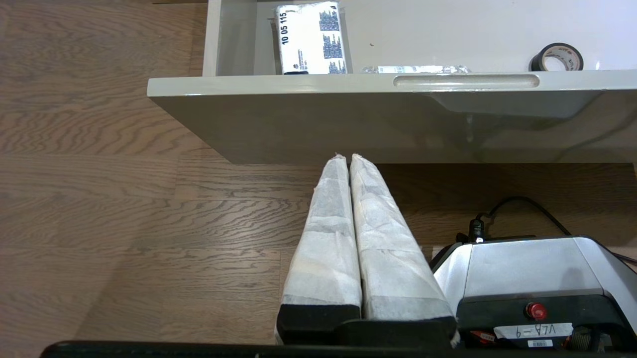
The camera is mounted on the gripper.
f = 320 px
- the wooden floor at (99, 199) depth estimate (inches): 35.1
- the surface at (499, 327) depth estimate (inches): 21.7
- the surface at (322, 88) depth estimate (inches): 10.8
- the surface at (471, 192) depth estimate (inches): 33.3
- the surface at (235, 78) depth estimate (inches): 11.1
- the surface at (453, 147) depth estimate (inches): 15.6
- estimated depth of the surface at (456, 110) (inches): 11.9
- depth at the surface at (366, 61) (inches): 20.2
